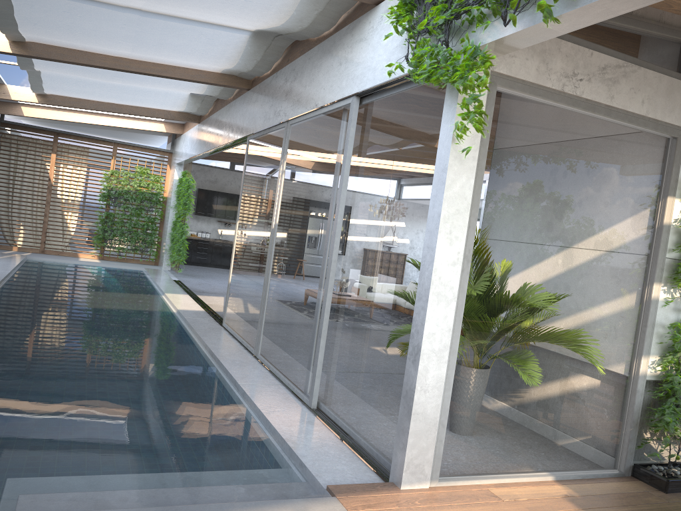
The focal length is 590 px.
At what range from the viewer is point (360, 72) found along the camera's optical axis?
496 cm

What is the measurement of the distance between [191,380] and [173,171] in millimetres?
10535

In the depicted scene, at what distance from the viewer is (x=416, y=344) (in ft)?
12.1

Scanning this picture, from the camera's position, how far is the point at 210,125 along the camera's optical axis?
36.6 feet

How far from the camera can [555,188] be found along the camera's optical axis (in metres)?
4.01

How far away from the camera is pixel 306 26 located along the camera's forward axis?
19.1 feet

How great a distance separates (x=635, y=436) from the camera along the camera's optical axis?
4472 mm

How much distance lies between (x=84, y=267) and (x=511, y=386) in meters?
12.1

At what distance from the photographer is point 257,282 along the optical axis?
281 inches

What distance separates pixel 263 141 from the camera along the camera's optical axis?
25.0 ft

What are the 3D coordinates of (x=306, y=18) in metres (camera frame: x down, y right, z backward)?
(-2.25, -0.32, -5.60)

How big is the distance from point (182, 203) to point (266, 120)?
7.02 metres

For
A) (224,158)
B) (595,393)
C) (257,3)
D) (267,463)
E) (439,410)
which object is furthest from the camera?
(224,158)

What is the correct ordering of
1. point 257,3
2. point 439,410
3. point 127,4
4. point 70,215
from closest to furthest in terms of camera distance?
1. point 439,410
2. point 257,3
3. point 127,4
4. point 70,215

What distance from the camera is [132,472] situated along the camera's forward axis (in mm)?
3575

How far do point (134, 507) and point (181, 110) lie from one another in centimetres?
967

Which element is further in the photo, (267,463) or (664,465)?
(664,465)

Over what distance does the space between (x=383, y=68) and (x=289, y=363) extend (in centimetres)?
290

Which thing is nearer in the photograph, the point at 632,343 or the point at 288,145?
the point at 632,343

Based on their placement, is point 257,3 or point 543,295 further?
point 257,3

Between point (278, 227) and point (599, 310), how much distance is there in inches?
140

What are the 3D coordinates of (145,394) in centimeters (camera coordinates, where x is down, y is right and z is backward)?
(120, -169, -510)

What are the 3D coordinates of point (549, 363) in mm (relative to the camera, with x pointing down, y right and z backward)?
(756, 1463, -4125)
